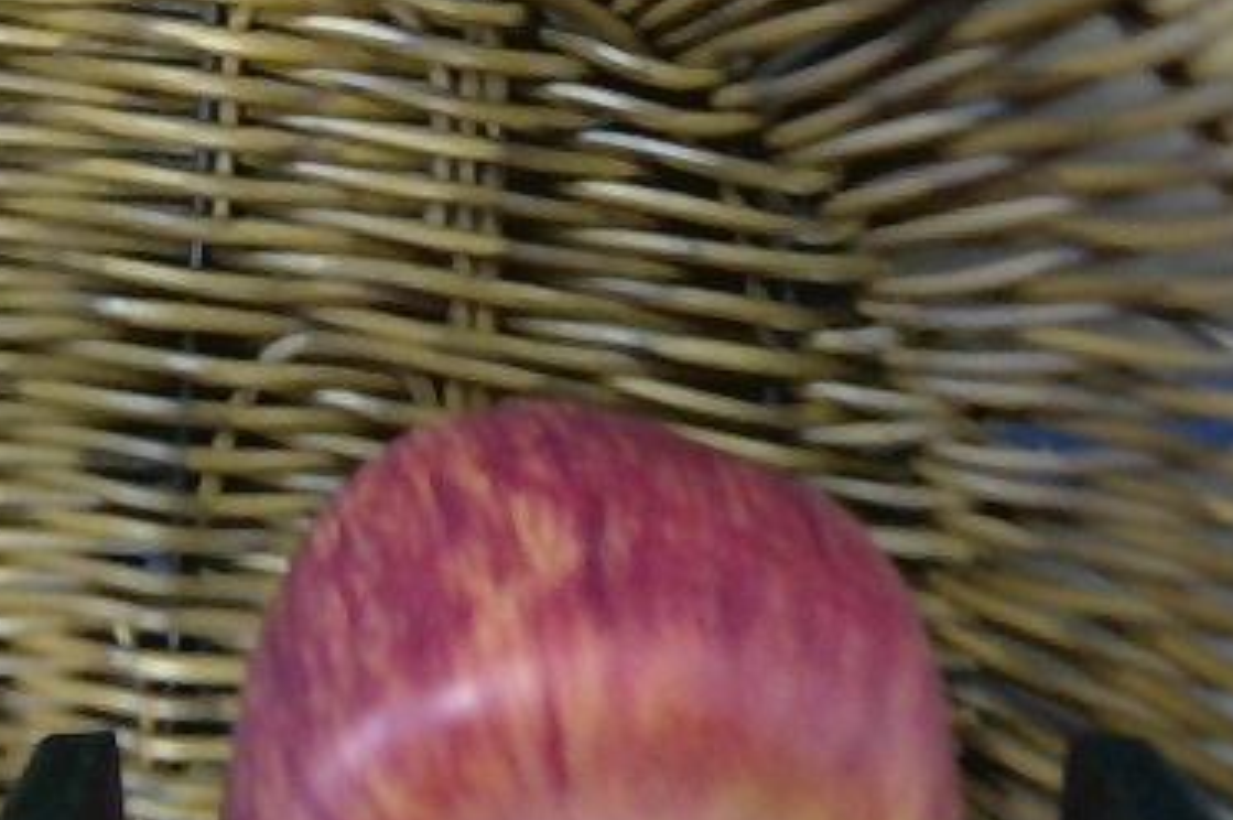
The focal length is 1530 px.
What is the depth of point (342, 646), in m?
0.120
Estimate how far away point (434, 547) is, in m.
0.121
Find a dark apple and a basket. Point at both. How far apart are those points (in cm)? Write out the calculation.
Dark apple: at (596, 788), depth ≈ 11.2 cm
Basket: at (67, 8), depth ≈ 16.2 cm
Gap in the image plane ≈ 8.3 cm
Depth gap = 16.2 − 11.2 = 5.0 cm
Distance = √(gap in the image plane² + depth gap²) = √(8.3² + 5.0²) = 9.7 cm
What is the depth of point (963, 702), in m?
0.173
